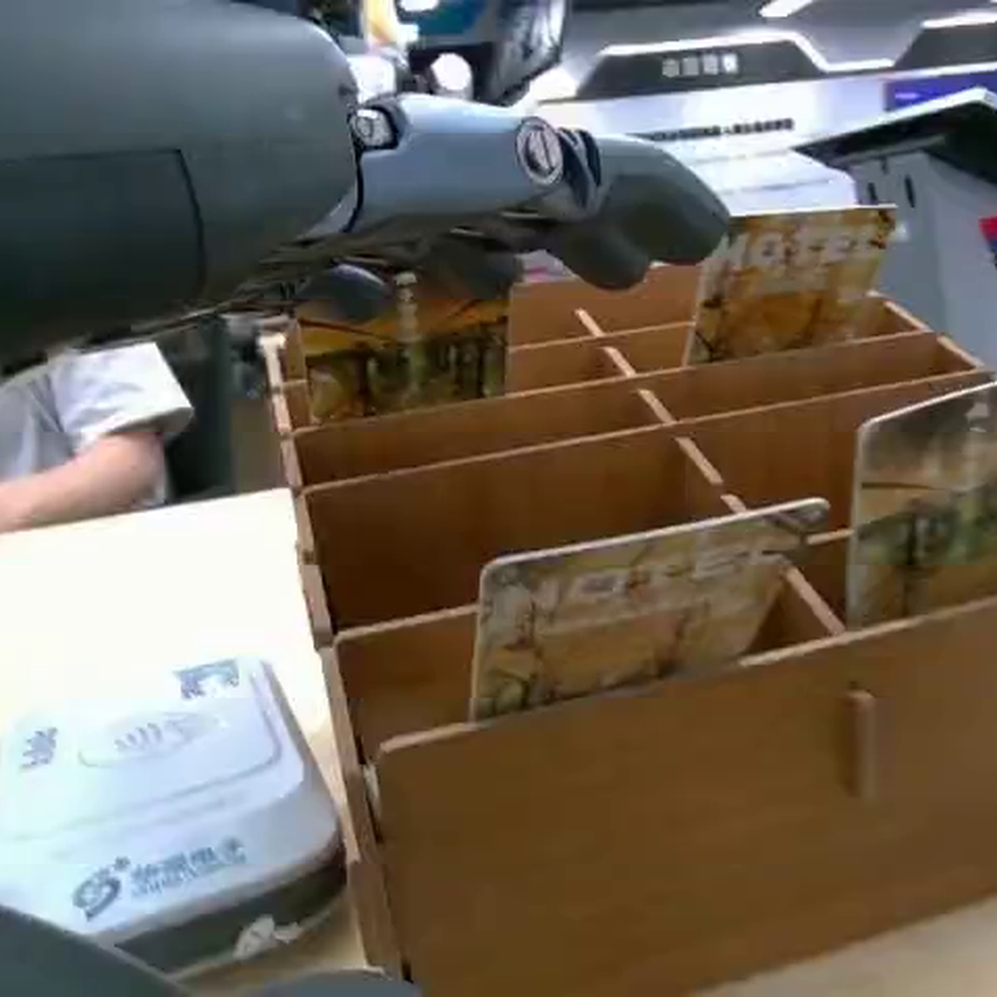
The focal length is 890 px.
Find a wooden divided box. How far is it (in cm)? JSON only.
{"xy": [647, 840], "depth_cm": 16.9}
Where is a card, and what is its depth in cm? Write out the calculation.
Position in the image: (624, 611)
Endpoints: (475, 640), (784, 583)
Apparent size = sqrt((784 - 475)**2 + (640 - 583)**2) = 314 px
True size ~ 5.3 cm
Depth = focal length * true size / apparent size = 890 * 5.3 / 314 = 15.0 cm
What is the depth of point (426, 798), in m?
0.157
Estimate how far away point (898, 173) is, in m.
1.300
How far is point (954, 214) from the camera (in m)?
1.264
